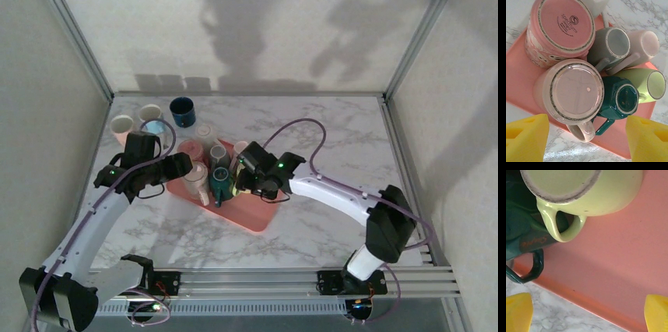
What's the sideways correction so the jaws line up with the tray at (647,227)?
A: 6 centimetres right
B: 6 centimetres left
Answer: A
Quick check: fingertips to the tray at (647,227), along the approach axis, how far?
A: 16 centimetres
B: 7 centimetres
C: 11 centimetres
D: 23 centimetres
Answer: C
